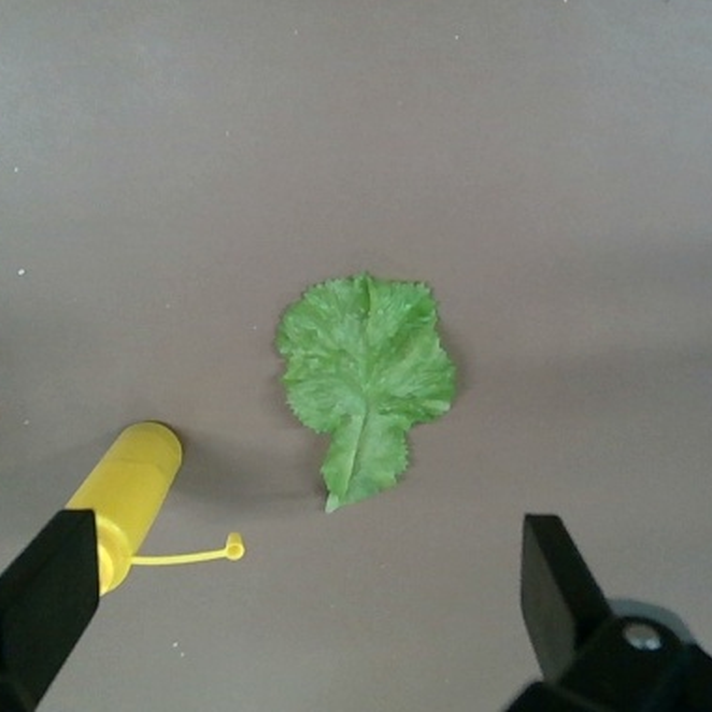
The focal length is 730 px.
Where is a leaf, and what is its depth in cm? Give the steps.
Pixel: (370, 374)
Endpoints: (339, 279), (399, 476)
Size in the image = √((399 - 339)² + (476 - 279)²) = 206 px
Real size ≈ 14.6 cm
Distance = focal length · real size / size in the image = 730 · 14.6 / 206 = 51.7 cm
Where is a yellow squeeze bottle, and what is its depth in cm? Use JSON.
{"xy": [126, 488], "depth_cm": 41.6}
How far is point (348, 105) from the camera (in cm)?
47.2
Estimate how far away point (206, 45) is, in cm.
46.4
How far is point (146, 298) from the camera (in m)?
0.49
